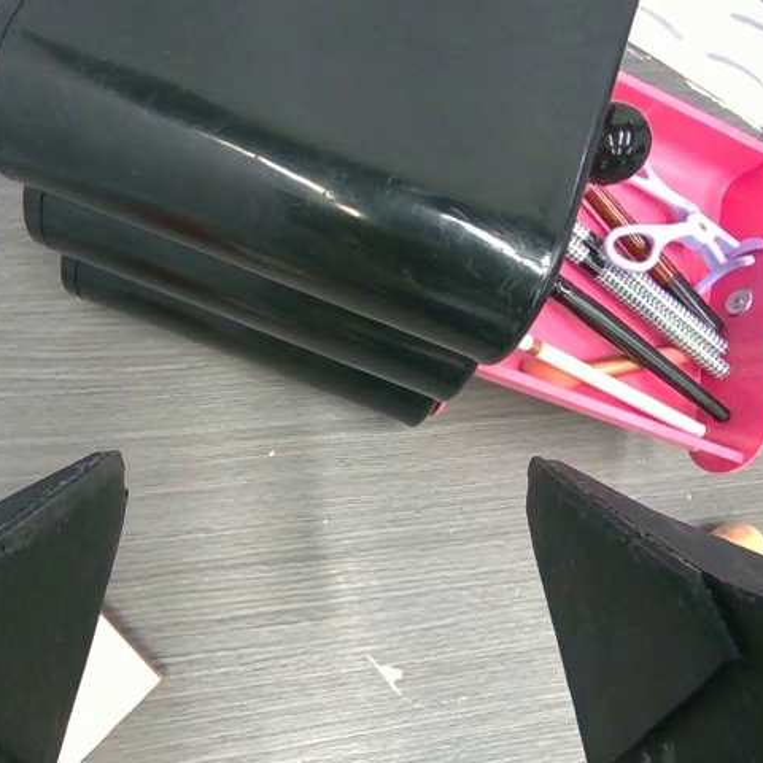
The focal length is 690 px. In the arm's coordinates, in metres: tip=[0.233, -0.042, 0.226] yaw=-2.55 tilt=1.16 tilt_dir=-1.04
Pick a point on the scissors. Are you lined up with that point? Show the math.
Scissors: pixel (725, 253)
Where the gripper would land if lowered straight down: (276, 534)
Gap right in the picture ~ 0.230 m
Gap up in the picture ~ 0.142 m
Picture right, in the arm's axes = (cos(yaw), sin(yaw)) = (cos(-2.55), sin(-2.55)) = (-0.830, -0.558)
Picture up, in the arm's axes = (-sin(yaw), cos(yaw)) = (0.558, -0.830)
Move = gap right * picture right + gap up * picture up = 0.230 * (-0.830, -0.558) + 0.142 * (0.558, -0.830) = (-0.112, -0.246) m
New position = tip + move = (0.233, -0.042) + (-0.112, -0.246) = (0.121, -0.288) m
Distance to move = sqrt((-0.112)**2 + (-0.246)**2) = 0.270 m
Lined up (within 0.02 m)? 0.270 >= 0.02, so no
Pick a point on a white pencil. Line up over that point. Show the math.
White pencil: pixel (552, 356)
Where the gripper would land if lowered straight down: (276, 534)
Gap right in the picture ~ 0.118 m
Gap up in the picture ~ 0.073 m
Picture right, in the arm's axes = (cos(yaw), sin(yaw)) = (cos(-2.55), sin(-2.55)) = (-0.830, -0.558)
Picture up, in the arm's axes = (-sin(yaw), cos(yaw)) = (0.558, -0.830)
Move = gap right * picture right + gap up * picture up = 0.118 * (-0.830, -0.558) + 0.073 * (0.558, -0.830) = (-0.057, -0.126) m
New position = tip + move = (0.233, -0.042) + (-0.057, -0.126) = (0.176, -0.168) m
Distance to move = sqrt((-0.057)**2 + (-0.126)**2) = 0.138 m
Lined up to begin with (within 0.02 m)? 0.138 >= 0.02, so no
